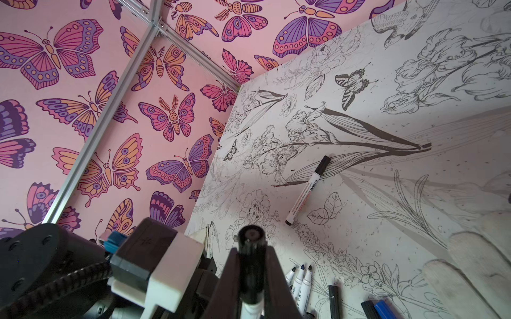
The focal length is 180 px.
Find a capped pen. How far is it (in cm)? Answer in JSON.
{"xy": [308, 190], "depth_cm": 32.6}
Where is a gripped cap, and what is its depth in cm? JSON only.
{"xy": [251, 243], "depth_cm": 7.6}
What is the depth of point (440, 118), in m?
0.23
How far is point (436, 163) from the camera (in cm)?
21.5
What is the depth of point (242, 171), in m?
0.54
